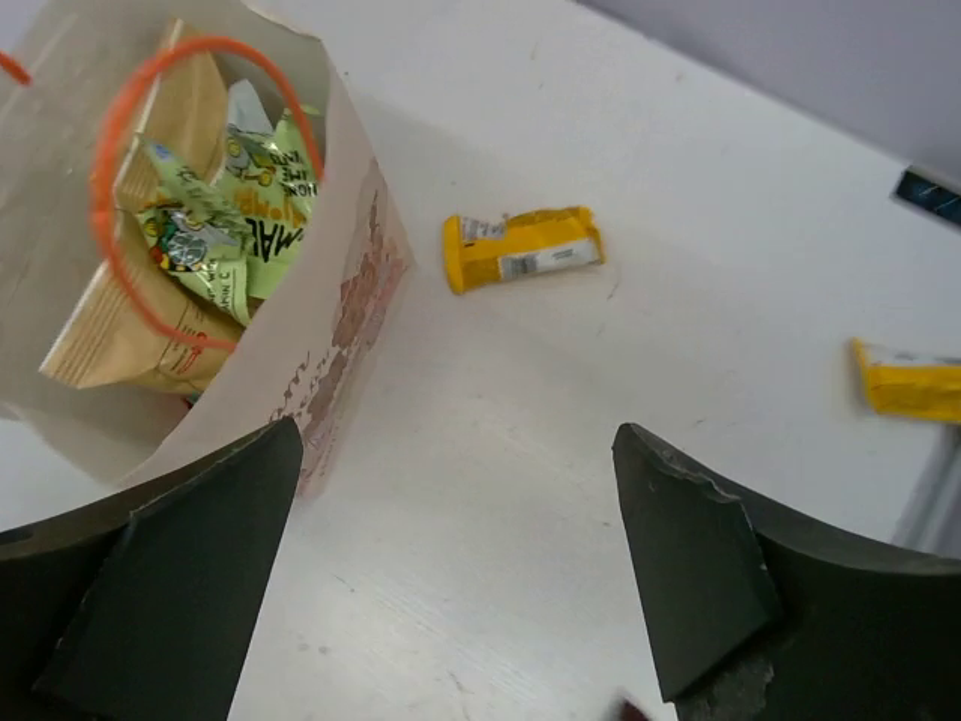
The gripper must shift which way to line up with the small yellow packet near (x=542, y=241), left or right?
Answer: Right
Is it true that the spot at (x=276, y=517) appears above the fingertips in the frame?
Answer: No
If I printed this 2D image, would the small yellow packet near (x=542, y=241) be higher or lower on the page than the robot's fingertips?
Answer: Higher
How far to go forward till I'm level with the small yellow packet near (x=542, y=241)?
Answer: Approximately 293 mm
